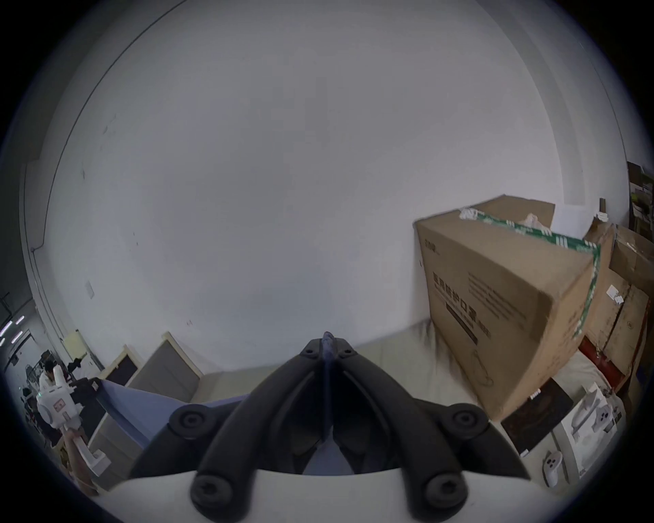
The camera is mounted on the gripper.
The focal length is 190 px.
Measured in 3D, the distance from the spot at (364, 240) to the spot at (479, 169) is 618 millimetres.
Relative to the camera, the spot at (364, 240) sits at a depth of 739 millimetres.
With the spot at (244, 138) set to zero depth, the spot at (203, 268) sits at 188 millimetres.
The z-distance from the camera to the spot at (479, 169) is 602 millimetres.
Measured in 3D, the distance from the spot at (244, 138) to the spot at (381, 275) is 780 millimetres.
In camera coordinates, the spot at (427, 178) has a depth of 641 millimetres.
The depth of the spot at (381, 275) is 789 millimetres.
